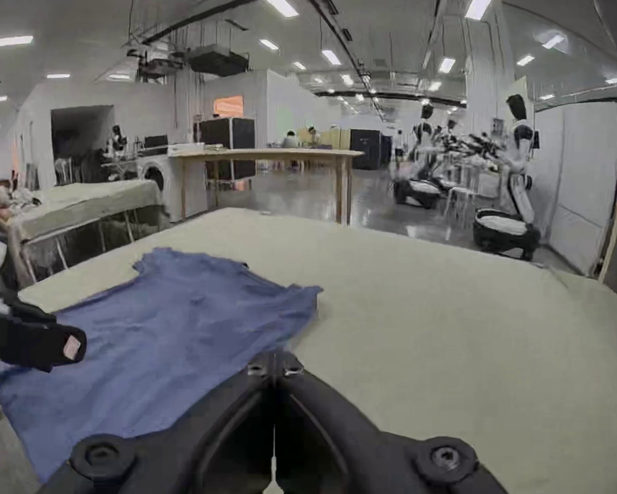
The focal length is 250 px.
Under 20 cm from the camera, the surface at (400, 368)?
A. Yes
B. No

B

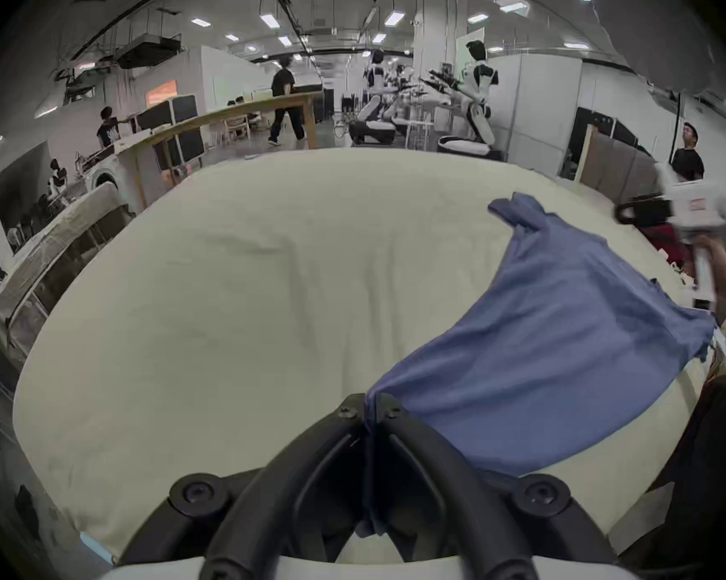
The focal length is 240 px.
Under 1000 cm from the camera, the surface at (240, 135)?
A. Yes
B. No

A

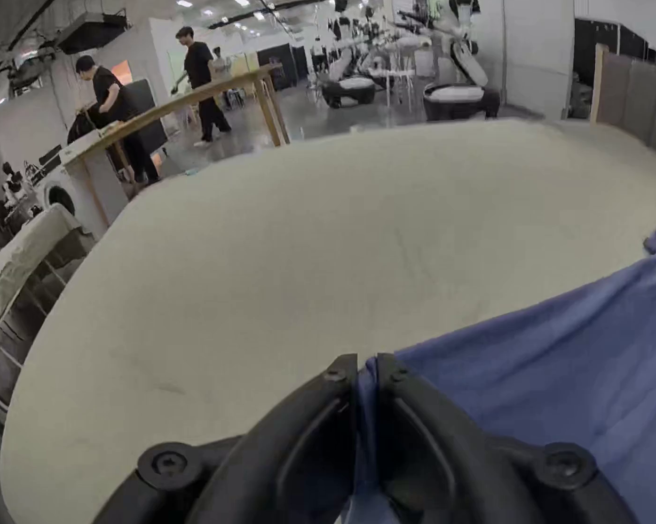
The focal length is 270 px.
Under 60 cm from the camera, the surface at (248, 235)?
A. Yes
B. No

A

